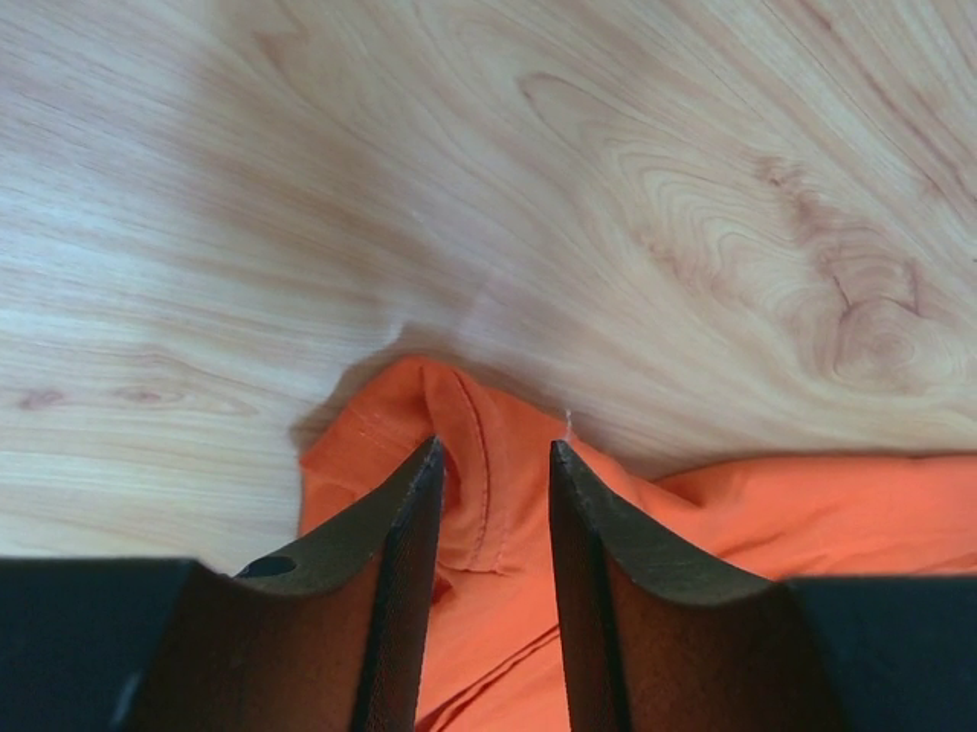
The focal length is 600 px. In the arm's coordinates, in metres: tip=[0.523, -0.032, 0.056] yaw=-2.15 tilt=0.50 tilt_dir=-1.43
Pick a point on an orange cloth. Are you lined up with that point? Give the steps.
Orange cloth: at (779, 517)
Where the gripper would land: (461, 399)
Error right in the image ≈ 0.156 m
Error up in the image ≈ -0.109 m
Image right, in the arm's axes = (cos(yaw), sin(yaw)) = (cos(-2.15), sin(-2.15)) = (-0.547, -0.837)
Image up, in the arm's axes = (-sin(yaw), cos(yaw)) = (0.837, -0.547)
Move = error right · image right + error up · image up = 0.156 · (-0.547, -0.837) + (-0.109) · (0.837, -0.547) = (-0.177, -0.071) m
Goal = tip + move = (0.523, -0.032) + (-0.177, -0.071) = (0.346, -0.103) m
Length of the move = √((-0.177)² + (-0.071)²) = 0.191 m
Lined up (within 0.02 m)? 0.191 ≥ 0.02, so no
